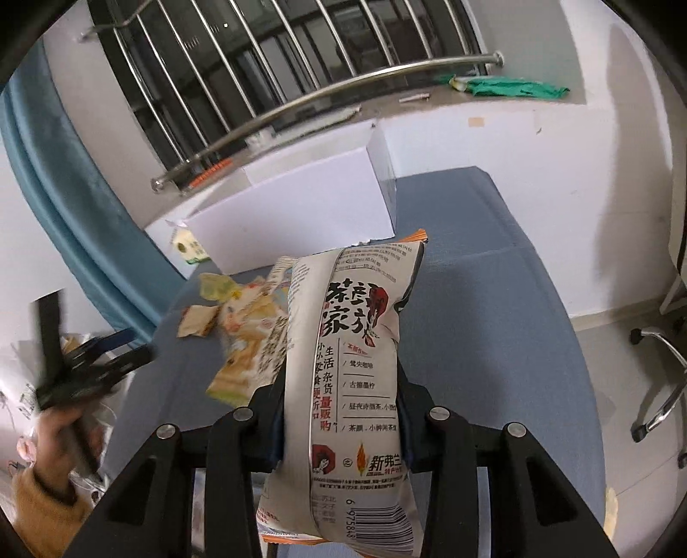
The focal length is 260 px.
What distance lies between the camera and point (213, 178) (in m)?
0.62

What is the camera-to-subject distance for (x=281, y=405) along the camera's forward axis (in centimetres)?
8.4

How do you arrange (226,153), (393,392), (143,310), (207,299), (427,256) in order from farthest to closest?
(226,153) > (143,310) > (207,299) > (427,256) > (393,392)

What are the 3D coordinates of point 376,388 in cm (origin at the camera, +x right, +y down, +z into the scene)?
(1.3, 3.1, 8.4)

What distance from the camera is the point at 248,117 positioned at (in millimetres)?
776

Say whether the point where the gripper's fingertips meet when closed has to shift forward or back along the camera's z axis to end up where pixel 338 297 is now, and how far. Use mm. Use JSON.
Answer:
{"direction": "back", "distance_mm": 25}

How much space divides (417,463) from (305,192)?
28.7 centimetres

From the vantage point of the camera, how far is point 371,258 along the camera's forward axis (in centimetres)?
12.0

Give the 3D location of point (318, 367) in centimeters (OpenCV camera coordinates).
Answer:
(-0.7, 2.4, 8.8)

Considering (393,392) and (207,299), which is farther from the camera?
(207,299)

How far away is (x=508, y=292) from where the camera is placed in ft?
0.67

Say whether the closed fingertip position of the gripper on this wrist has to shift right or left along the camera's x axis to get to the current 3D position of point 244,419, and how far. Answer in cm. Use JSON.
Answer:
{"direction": "left", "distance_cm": 3.1}

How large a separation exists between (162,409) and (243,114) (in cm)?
97.3

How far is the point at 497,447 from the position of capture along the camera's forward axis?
0.204 feet

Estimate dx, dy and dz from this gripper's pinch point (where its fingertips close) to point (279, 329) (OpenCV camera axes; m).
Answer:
(-0.050, -0.009, 0.083)

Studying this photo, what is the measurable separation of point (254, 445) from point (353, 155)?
266 mm

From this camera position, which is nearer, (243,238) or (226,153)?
(243,238)

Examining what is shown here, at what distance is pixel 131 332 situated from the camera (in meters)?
0.28

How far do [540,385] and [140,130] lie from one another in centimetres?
122.2

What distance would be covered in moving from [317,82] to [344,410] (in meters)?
0.93

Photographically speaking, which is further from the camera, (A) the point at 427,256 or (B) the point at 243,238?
(B) the point at 243,238

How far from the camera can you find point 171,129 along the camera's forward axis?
77.2 centimetres

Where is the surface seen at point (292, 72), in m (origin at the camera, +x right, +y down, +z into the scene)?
(-0.156, -0.758, 0.647)

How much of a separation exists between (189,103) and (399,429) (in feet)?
3.96

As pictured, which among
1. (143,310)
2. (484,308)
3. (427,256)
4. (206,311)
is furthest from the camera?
(143,310)

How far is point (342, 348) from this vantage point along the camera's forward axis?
3.58 inches

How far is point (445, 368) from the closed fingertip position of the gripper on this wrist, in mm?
98
